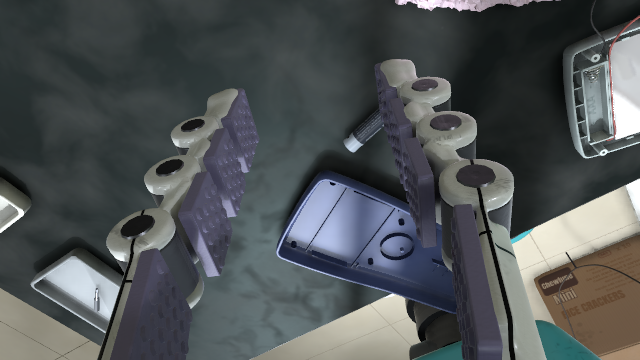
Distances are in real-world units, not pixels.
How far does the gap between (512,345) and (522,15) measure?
0.754ft

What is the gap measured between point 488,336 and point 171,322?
0.06m

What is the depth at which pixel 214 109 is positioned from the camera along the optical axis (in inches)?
5.81

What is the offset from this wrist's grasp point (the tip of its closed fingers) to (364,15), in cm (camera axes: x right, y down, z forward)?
(2.7, -7.4, 9.6)

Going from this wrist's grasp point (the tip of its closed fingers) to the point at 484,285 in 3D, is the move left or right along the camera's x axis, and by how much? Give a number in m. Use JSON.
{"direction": "right", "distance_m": 0.028}

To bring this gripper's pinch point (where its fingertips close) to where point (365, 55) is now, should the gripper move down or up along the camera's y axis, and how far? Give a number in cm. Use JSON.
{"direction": "up", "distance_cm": 5.5}

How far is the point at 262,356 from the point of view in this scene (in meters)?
1.80

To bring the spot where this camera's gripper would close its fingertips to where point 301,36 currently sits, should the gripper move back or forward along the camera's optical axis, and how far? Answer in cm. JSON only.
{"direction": "forward", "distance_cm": 10.3}

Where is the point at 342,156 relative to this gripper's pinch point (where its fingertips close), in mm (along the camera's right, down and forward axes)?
(17, 2, 150)

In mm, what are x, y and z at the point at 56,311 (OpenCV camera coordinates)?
(-236, 118, 394)

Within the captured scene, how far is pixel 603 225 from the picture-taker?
4.551 ft

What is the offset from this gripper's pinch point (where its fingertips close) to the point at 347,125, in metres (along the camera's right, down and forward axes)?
(0.020, -0.017, 0.136)

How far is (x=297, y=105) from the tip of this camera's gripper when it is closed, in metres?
0.13

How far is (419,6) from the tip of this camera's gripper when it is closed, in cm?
13.1

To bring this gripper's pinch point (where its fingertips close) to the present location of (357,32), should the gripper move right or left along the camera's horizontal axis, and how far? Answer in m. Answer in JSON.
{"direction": "right", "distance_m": 0.024}

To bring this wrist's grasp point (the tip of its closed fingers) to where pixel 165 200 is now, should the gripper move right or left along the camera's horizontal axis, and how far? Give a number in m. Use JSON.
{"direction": "left", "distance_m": 0.037}

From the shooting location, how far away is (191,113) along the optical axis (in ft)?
0.92

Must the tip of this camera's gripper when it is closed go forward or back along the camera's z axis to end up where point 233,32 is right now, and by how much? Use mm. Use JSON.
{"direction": "forward", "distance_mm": 102}

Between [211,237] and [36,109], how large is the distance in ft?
0.77

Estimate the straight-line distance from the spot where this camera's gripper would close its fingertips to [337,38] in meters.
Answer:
0.12
